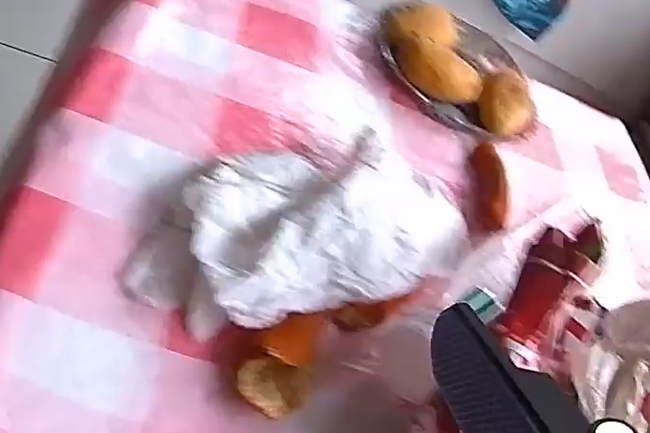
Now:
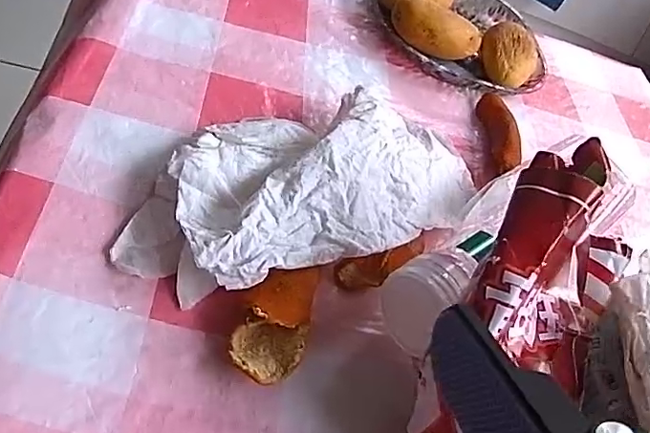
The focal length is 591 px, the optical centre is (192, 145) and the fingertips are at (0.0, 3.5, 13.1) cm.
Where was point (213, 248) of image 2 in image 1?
[232, 287]
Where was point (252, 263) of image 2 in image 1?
[270, 304]
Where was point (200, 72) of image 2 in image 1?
[214, 96]
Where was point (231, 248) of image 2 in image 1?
[249, 289]
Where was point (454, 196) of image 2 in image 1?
[451, 247]
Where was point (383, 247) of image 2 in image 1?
[386, 294]
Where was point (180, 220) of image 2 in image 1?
[197, 253]
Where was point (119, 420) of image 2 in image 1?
out of view
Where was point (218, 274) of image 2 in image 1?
[234, 312]
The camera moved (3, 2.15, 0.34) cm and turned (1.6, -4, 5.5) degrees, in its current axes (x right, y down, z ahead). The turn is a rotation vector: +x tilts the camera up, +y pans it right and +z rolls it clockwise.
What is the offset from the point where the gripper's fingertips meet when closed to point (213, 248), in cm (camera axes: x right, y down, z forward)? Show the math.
Match in image 1: (232, 287)
Lens distortion: small
With the camera's turn undone = (232, 287) rotated by (-1.6, 4, -5.5) degrees = (289, 299)
Parallax in x = 289 - 213 = 76 px
Pixels from centre = 289 - 192 = 97 px
Depth = (focal length × move right - pixels from centre × move ahead) / parallax = (591 × 3 - 97 × 0.34) / 76 = (1773 - 32.98) / 76 = 1740.02 / 76 = 22.9 cm
Right of the camera = (x - centre x) × depth / focal length = (213 - 192) × 22.9 / 591 = 0.8 cm
Down from the camera = (y - centre y) × depth / focal length = (248 - 145) × 22.9 / 591 = 4.0 cm
From the fingertips = (right, down, depth) - fingertips = (0.8, 4.0, 22.9) - (0.0, 3.5, 13.1) = (0.8, 0.5, 9.8) cm
Between the fingers? no
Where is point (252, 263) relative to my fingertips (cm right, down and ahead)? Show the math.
Match in image 1: (270, 304)
Lens distortion: small
With the camera's turn undone = (270, 304) rotated by (-1.6, 4, -5.5) degrees = (329, 314)
Parallax in x = 329 - 252 = 77 px
Pixels from centre = 329 - 192 = 137 px
Depth = (focal length × move right - pixels from centre × move ahead) / parallax = (591 × 3 - 137 × 0.34) / 77 = (1773 - 46.58) / 77 = 1726.42 / 77 = 22.4 cm
Right of the camera = (x - centre x) × depth / focal length = (252 - 192) × 22.4 / 591 = 2.3 cm
Down from the camera = (y - centre y) × depth / focal length = (263 - 145) × 22.4 / 591 = 4.5 cm
From the fingertips = (right, down, depth) - fingertips = (2.3, 4.5, 22.4) - (0.0, 3.5, 13.1) = (2.3, 1.0, 9.3) cm
Between the fingers? no
